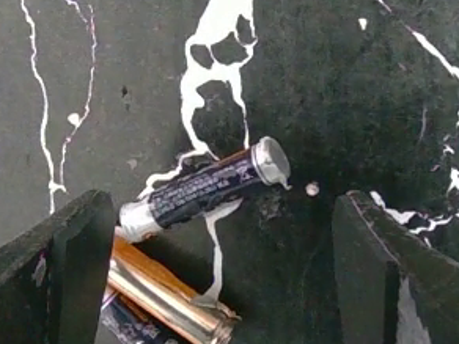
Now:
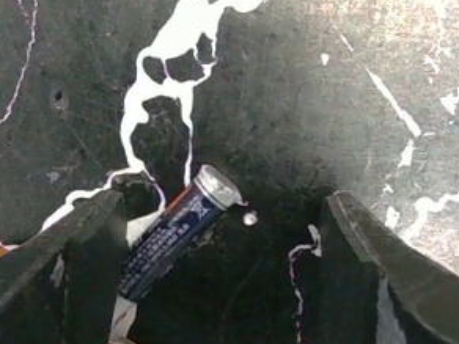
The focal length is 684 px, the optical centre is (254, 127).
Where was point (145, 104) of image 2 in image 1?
[199, 89]
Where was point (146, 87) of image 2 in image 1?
[198, 73]
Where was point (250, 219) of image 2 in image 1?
[312, 189]
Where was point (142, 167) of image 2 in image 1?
[206, 148]
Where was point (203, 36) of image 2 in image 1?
[241, 18]
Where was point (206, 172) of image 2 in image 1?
[263, 147]
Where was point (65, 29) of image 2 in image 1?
[119, 29]
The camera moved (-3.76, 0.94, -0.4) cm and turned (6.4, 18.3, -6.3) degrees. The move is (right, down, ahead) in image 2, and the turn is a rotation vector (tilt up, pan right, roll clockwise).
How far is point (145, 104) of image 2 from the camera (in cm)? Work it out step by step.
Match in image 1: (199, 89)
Lens distortion: small
Without the rotation = (199, 89) rotated by (-6.4, -18.3, 6.3) degrees = (-34, 147)
Parallax in x = -34 - 145 = -179 px
Pixels from centre = -34 - 254 = -288 px
Depth = (focal length * move right - pixels from centre * move ahead) / parallax = (684 * (-3.76) - (-288) * (-0.4)) / (-179) = (-2571.84 - 115.2) / (-179) = -2687.04 / (-179) = 15.0 cm
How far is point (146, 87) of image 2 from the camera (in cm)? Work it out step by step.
Match in image 1: (198, 73)
Lens distortion: small
Without the rotation = (198, 73) rotated by (-6.4, -18.3, 6.3) degrees = (-33, 130)
Parallax in x = -33 - 146 = -179 px
Pixels from centre = -33 - 254 = -287 px
Depth = (focal length * move right - pixels from centre * move ahead) / parallax = (684 * (-3.76) - (-287) * (-0.4)) / (-179) = (-2571.84 - 114.8) / (-179) = -2686.64 / (-179) = 15.0 cm
